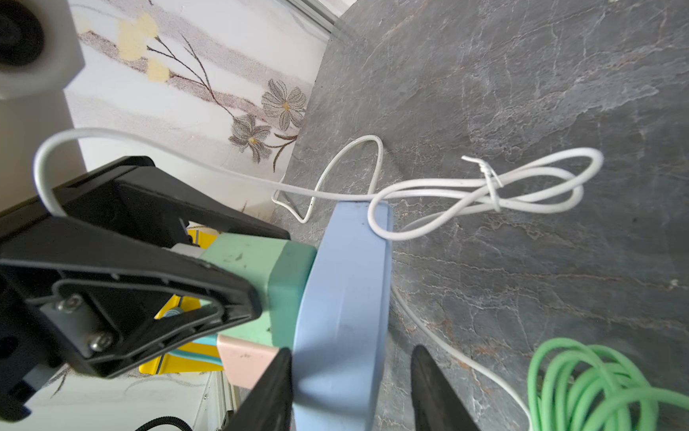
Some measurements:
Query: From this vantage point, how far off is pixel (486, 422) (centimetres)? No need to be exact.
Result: Roughly 15 centimetres.
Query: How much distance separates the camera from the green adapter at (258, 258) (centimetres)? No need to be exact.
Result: About 10 centimetres from the camera.
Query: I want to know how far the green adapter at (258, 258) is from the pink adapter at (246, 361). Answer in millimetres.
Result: Estimated: 43 millimetres.
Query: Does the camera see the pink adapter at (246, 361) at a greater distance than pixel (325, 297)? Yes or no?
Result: Yes
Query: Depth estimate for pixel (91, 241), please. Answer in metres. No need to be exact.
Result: Roughly 0.09 metres.
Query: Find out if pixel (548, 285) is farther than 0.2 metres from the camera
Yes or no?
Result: No
